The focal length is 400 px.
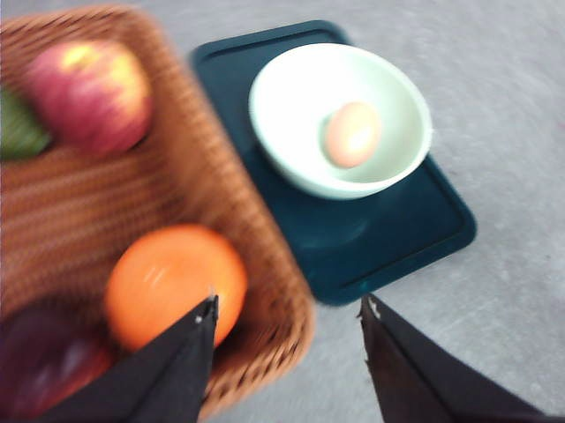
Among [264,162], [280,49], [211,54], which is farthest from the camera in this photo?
[280,49]

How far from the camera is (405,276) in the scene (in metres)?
0.324

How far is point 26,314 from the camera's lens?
202 millimetres

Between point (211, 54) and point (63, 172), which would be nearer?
point (63, 172)

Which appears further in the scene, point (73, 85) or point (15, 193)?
point (15, 193)

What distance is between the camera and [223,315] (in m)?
0.219

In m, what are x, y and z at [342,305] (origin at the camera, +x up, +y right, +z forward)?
(-0.071, 0.036, 0.299)

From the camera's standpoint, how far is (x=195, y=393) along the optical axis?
103 mm

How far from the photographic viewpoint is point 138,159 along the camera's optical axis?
31.3 centimetres

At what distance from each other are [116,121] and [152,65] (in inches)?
2.36

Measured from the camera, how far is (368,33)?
17.41 inches

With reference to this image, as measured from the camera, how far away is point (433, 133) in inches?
15.65

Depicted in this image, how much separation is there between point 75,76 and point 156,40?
0.074 meters

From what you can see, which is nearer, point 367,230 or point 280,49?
point 367,230

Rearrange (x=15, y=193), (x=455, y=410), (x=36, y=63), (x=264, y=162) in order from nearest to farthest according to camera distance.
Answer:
(x=455, y=410) → (x=36, y=63) → (x=15, y=193) → (x=264, y=162)

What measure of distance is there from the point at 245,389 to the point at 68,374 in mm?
86

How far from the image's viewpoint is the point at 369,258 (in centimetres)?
32.2

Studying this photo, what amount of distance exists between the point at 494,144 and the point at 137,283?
35.9cm

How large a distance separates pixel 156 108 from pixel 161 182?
2.25 inches

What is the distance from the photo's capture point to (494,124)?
0.417 metres

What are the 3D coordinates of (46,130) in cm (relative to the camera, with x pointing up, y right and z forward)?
(5.6, -17.2, 28.0)

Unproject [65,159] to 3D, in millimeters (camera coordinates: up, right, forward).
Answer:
(38, -170, 301)

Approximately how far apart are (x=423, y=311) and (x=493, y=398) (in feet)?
0.825
